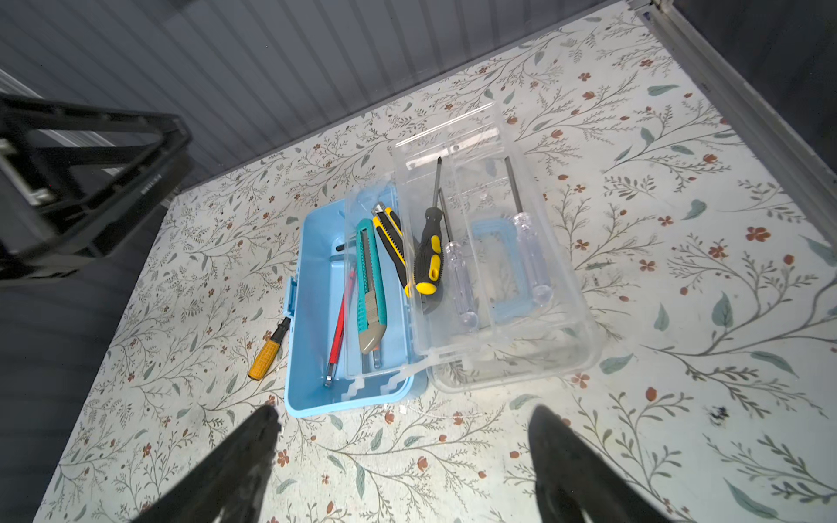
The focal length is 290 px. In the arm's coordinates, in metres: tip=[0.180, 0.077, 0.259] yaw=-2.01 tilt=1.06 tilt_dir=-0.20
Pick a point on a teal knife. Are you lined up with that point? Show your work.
Teal knife: pixel (367, 271)
Going straight down, the gripper lands at: (501, 436)
Offset right in the picture: about -0.112 m
Offset up in the picture: about 0.156 m
Picture right, in the arm's axes = (cos(yaw), sin(yaw)) = (cos(-2.01), sin(-2.01)) = (-0.425, -0.905)
Picture up, in the arm's axes = (-sin(yaw), cos(yaw)) = (0.905, -0.425)
Move = offset right * picture right + offset up * picture up = -0.112 * (-0.425, -0.905) + 0.156 * (0.905, -0.425) = (0.189, 0.035) m
New position = tip + move = (0.180, 0.077) + (0.189, 0.035) = (0.369, 0.112) m
Length of the move = sqrt(0.189^2 + 0.035^2) = 0.192 m
Lined up (within 0.02 m)? 0.192 >= 0.02, so no
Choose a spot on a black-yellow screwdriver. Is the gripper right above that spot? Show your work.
Black-yellow screwdriver: pixel (427, 253)
Going straight down, the gripper lands at: (501, 436)
Offset right in the picture: about -0.024 m
Offset up in the picture: about 0.131 m
Picture right, in the arm's axes = (cos(yaw), sin(yaw)) = (cos(-2.01), sin(-2.01)) = (-0.425, -0.905)
Picture up, in the arm's axes = (-sin(yaw), cos(yaw)) = (0.905, -0.425)
Move = offset right * picture right + offset up * picture up = -0.024 * (-0.425, -0.905) + 0.131 * (0.905, -0.425) = (0.129, -0.034) m
New position = tip + move = (0.180, 0.077) + (0.129, -0.034) = (0.309, 0.043) m
Length of the move = sqrt(0.129^2 + (-0.034)^2) = 0.133 m
Lined up (within 0.02 m)? 0.133 >= 0.02, so no
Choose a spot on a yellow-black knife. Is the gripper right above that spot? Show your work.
Yellow-black knife: pixel (390, 242)
Going straight down, the gripper lands at: (501, 436)
Offset right in the picture: about -0.082 m
Offset up in the picture: about 0.184 m
Picture right, in the arm's axes = (cos(yaw), sin(yaw)) = (cos(-2.01), sin(-2.01)) = (-0.425, -0.905)
Picture up, in the arm's axes = (-sin(yaw), cos(yaw)) = (0.905, -0.425)
Move = offset right * picture right + offset up * picture up = -0.082 * (-0.425, -0.905) + 0.184 * (0.905, -0.425) = (0.201, -0.004) m
New position = tip + move = (0.180, 0.077) + (0.201, -0.004) = (0.381, 0.073) m
Length of the move = sqrt(0.201^2 + (-0.004)^2) = 0.201 m
Lined up (within 0.02 m)? 0.201 >= 0.02, so no
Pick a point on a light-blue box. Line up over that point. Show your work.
Light-blue box: pixel (317, 290)
Going straight down, the gripper lands at: (501, 436)
Offset right in the picture: about -0.230 m
Offset up in the picture: about 0.179 m
Picture right, in the arm's axes = (cos(yaw), sin(yaw)) = (cos(-2.01), sin(-2.01)) = (-0.425, -0.905)
Picture up, in the arm's axes = (-sin(yaw), cos(yaw)) = (0.905, -0.425)
Move = offset right * picture right + offset up * picture up = -0.230 * (-0.425, -0.905) + 0.179 * (0.905, -0.425) = (0.260, 0.132) m
New position = tip + move = (0.180, 0.077) + (0.260, 0.132) = (0.440, 0.209) m
Length of the move = sqrt(0.260^2 + 0.132^2) = 0.292 m
Lined up to begin with (within 0.02 m)? 0.292 >= 0.02, so no
